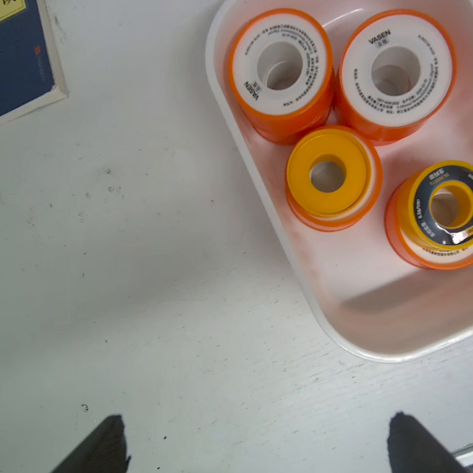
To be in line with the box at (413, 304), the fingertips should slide 11.0 centimetres to the right.
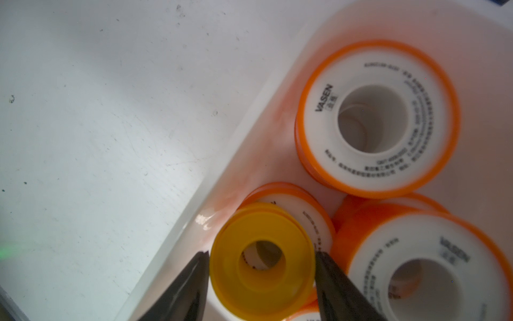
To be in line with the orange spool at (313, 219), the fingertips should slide 3.1 centimetres to the right.
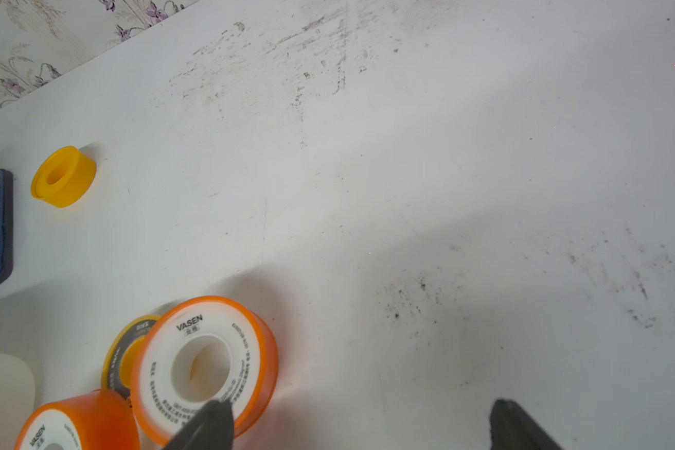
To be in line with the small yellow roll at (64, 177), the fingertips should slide 27.5 centimetres to the left.
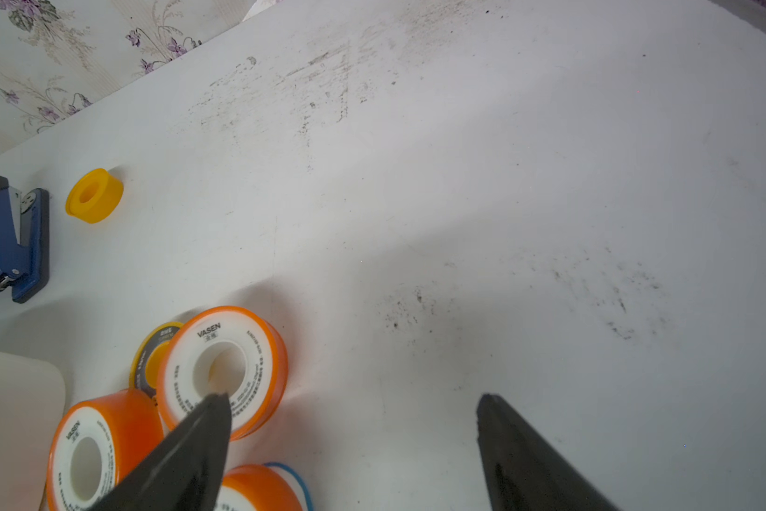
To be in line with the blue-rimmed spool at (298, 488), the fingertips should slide 2.6 centimetres to the left.
